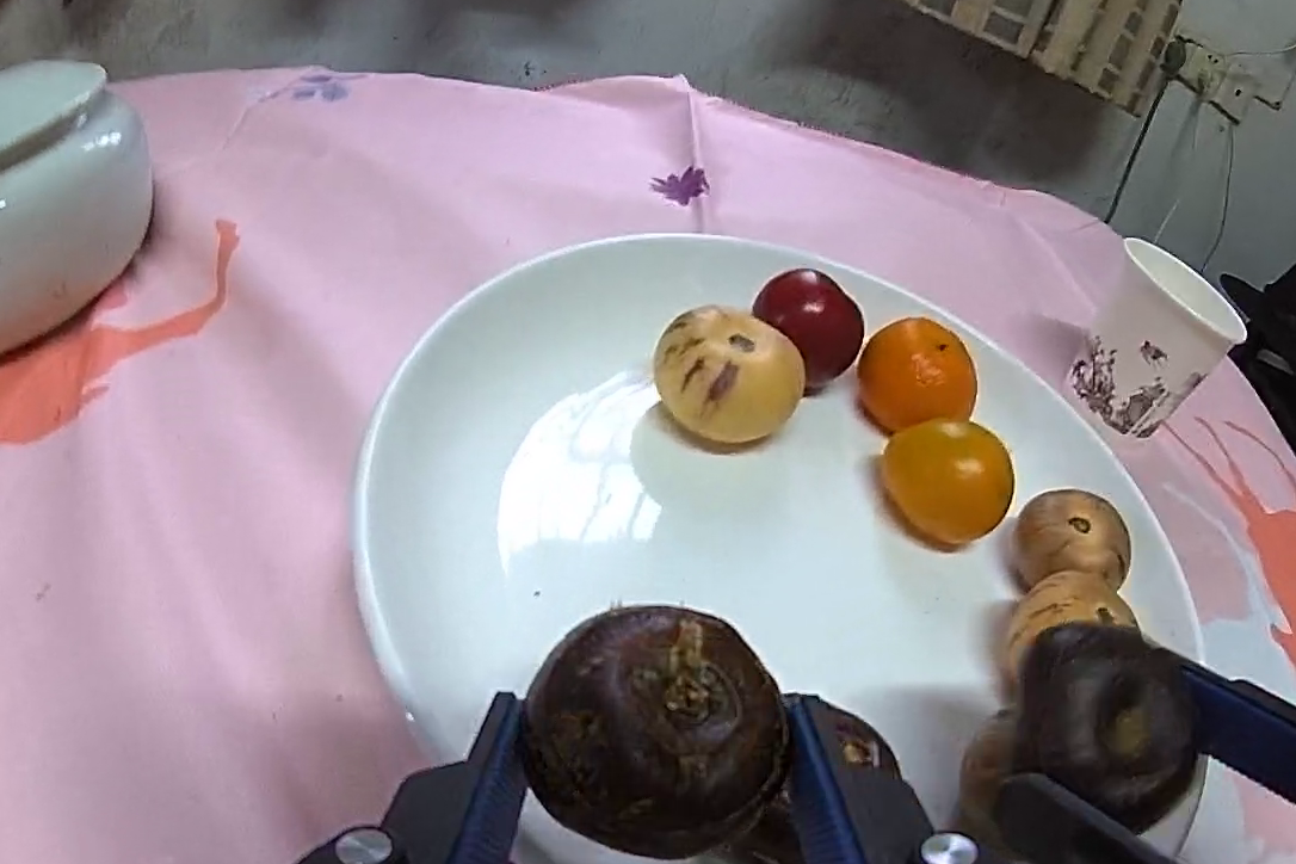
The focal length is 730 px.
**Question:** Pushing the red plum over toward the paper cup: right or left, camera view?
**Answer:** Right

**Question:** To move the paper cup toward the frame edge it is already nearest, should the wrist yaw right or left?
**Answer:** Left

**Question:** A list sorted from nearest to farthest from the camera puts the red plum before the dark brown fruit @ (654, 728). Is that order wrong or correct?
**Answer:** Wrong

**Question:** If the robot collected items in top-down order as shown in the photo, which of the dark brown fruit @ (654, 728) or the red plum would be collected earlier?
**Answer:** The red plum

